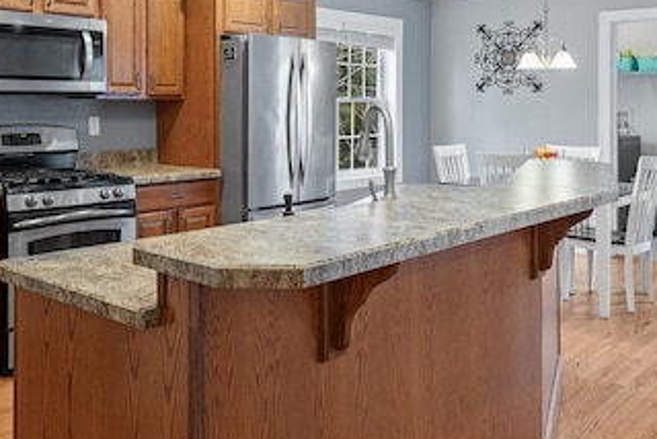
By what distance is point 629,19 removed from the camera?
20.5 feet

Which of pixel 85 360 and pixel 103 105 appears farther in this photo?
pixel 103 105

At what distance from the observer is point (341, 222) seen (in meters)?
1.87

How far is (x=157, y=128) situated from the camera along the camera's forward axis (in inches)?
194

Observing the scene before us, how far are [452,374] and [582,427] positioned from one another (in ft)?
4.24

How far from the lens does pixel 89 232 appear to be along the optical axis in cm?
382

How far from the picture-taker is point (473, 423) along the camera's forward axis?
2.34m

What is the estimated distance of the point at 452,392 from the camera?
7.32 feet

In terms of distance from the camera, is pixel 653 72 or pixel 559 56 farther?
pixel 653 72

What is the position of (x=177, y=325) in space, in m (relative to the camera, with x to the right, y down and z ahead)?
(-0.29, 0.20, 1.49)

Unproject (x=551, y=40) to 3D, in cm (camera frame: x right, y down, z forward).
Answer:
(187, -152, 666)

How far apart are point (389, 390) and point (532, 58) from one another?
403 cm

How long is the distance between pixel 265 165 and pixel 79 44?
4.14 ft

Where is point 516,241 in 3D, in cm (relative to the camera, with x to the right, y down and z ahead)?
(58, 6, 251)

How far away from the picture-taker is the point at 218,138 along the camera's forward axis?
458 centimetres

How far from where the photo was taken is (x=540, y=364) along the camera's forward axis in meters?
2.77

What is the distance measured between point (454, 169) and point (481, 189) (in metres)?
3.20

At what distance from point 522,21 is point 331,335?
18.7 ft

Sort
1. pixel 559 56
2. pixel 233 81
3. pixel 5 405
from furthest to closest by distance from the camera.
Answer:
1. pixel 559 56
2. pixel 233 81
3. pixel 5 405

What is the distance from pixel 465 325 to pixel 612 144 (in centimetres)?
475

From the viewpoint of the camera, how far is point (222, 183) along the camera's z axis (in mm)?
4604

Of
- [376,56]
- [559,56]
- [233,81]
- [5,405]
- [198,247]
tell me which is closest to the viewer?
[198,247]
